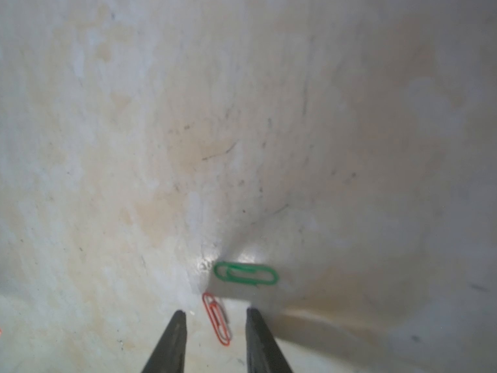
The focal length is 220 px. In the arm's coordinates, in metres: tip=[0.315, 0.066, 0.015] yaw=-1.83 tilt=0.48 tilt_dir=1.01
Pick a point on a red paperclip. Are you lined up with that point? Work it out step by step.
Red paperclip: at (217, 318)
Spot straight below the gripper: (223, 307)
Gap right in the picture ≈ -0.003 m
Gap up in the picture ≈ -0.008 m
Picture right, in the arm's axes = (cos(yaw), sin(yaw)) = (cos(-1.83), sin(-1.83)) = (-0.256, -0.967)
Picture up, in the arm's axes = (-sin(yaw), cos(yaw)) = (0.967, -0.256)
Move = gap right × picture right + gap up × picture up = -0.003 × (-0.256, -0.967) + (-0.008) × (0.967, -0.256) = (-0.007, 0.005) m
Target = tip + move = (0.315, 0.066) + (-0.007, 0.005) = (0.308, 0.071) m
Distance to move = √((-0.007)² + 0.005²) = 0.009 m
Lined up (within 0.02 m)? 0.009 < 0.02, so yes
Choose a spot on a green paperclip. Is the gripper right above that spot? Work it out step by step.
Green paperclip: at (246, 272)
Spot straight below the gripper: (223, 307)
Gap right in the picture ≈ 0.010 m
Gap up in the picture ≈ 0.021 m
Picture right, in the arm's axes = (cos(yaw), sin(yaw)) = (cos(-1.83), sin(-1.83)) = (-0.256, -0.967)
Picture up, in the arm's axes = (-sin(yaw), cos(yaw)) = (0.967, -0.256)
Move = gap right × picture right + gap up × picture up = 0.010 × (-0.256, -0.967) + 0.021 × (0.967, -0.256) = (0.018, -0.015) m
Target = tip + move = (0.315, 0.066) + (0.018, -0.015) = (0.333, 0.051) m
Distance to move = √(0.018² + (-0.015)²) = 0.023 m
Lined up (within 0.02 m)? 0.023 ≥ 0.02, so no
